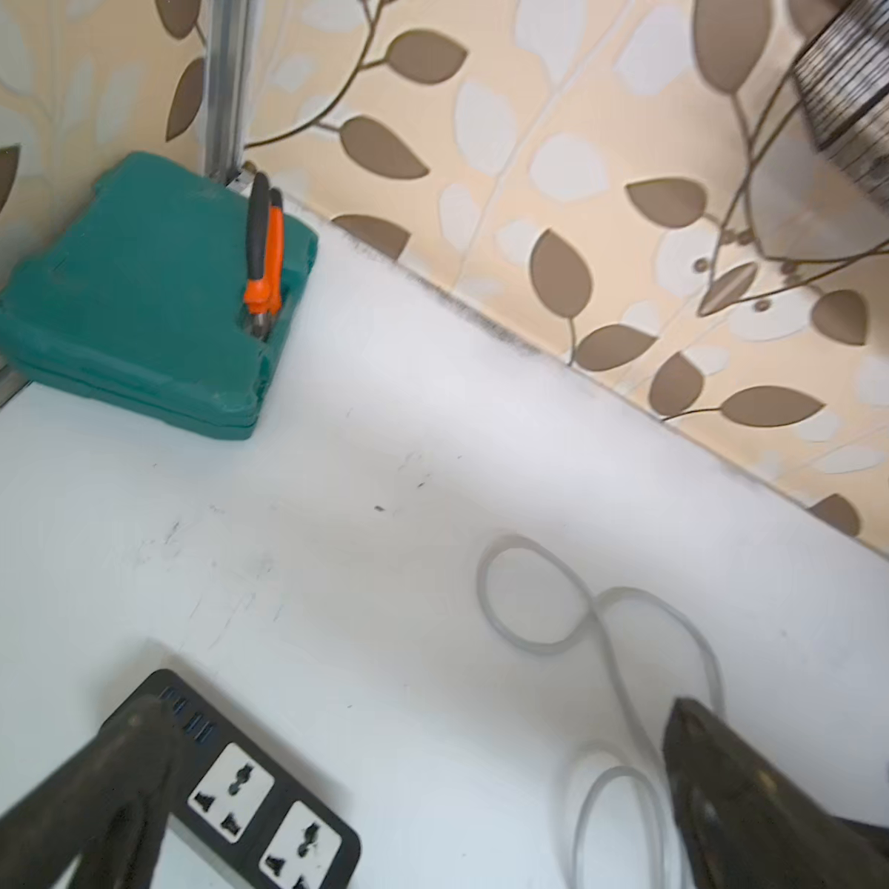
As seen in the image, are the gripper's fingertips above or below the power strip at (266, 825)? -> In the image, the gripper's fingertips are above the power strip at (266, 825).
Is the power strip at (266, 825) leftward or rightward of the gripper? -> Left, judging by the image.
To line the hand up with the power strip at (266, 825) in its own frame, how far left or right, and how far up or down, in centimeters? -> It's 8.7 cm to the left and 22.3 cm down.
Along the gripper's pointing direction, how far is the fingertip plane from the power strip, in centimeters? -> 9.8 cm ahead.
